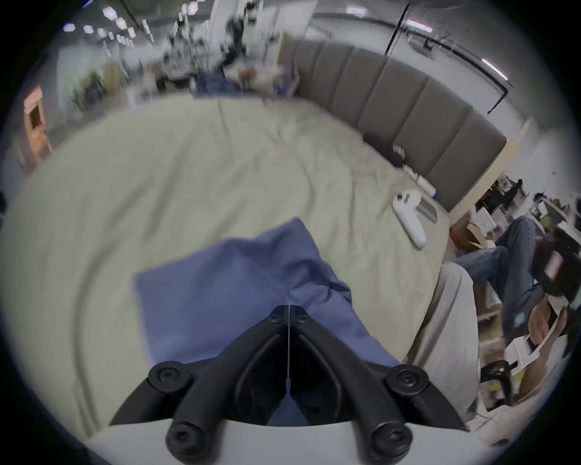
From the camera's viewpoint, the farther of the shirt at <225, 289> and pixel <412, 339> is pixel <412, 339>.
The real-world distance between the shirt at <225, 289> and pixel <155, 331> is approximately 8 centimetres.
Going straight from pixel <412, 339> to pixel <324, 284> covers 17 centimetres.
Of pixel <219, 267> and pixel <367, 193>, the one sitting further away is pixel <367, 193>.
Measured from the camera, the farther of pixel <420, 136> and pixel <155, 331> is pixel <420, 136>.
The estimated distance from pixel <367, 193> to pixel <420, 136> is 37 centimetres.
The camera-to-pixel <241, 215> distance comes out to 22 centimetres.
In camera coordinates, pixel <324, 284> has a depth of 15 centimetres.
